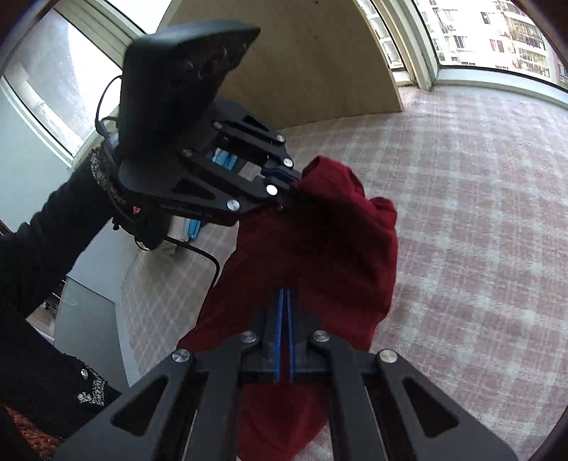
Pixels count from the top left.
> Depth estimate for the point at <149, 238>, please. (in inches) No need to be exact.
Approximately 13 inches.
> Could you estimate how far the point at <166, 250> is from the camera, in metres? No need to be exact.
Approximately 0.39 metres.
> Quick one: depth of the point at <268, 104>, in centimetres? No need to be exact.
Approximately 39 centimetres.
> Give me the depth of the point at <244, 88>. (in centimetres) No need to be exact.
Approximately 37 centimetres.
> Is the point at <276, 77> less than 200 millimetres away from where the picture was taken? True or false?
False.
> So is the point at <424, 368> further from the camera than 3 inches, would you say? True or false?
True.
